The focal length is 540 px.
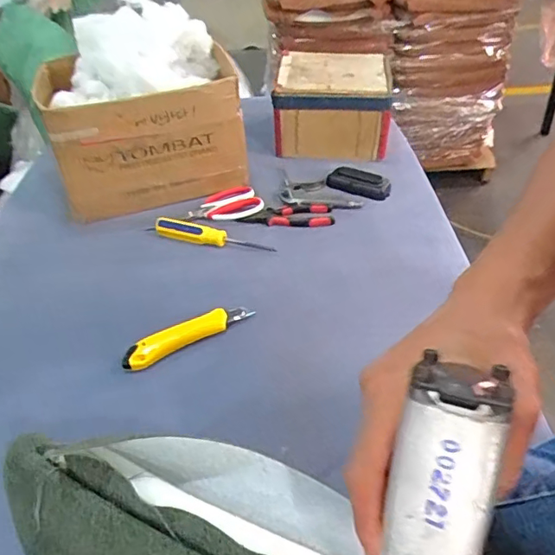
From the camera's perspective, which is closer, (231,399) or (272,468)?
(272,468)

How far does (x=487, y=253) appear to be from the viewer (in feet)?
1.049

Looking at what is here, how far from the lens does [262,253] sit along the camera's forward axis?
2.638 feet

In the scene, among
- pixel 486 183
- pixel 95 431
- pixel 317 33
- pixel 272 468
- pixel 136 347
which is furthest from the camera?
pixel 486 183

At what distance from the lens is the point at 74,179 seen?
0.845m

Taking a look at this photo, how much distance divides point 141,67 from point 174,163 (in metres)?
0.170

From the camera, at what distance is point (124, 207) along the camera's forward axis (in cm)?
90.7

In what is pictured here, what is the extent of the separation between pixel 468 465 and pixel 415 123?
208.8 cm

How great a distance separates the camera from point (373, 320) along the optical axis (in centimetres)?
71.5

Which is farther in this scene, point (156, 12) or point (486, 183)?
point (486, 183)

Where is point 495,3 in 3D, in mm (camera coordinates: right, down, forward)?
(766, -960, 1883)

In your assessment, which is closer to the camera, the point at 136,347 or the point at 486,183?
the point at 136,347

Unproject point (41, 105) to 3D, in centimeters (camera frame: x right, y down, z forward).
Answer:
(-36.7, -26.8, 83.3)

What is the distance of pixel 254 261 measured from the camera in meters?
0.784

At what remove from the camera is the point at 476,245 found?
6.602 ft

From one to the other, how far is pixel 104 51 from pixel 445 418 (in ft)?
2.879

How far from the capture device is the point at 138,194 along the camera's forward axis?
90.1cm

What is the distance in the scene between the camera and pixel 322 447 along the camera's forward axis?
1.807ft

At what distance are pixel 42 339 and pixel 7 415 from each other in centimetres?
10.4

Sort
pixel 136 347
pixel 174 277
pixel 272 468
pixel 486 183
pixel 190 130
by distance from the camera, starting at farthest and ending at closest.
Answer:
pixel 486 183 > pixel 190 130 > pixel 174 277 > pixel 136 347 > pixel 272 468

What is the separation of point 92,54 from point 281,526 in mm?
844

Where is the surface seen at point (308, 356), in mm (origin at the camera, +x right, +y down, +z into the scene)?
(38, 97, 660)

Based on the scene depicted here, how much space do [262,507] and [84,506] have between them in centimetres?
10.2
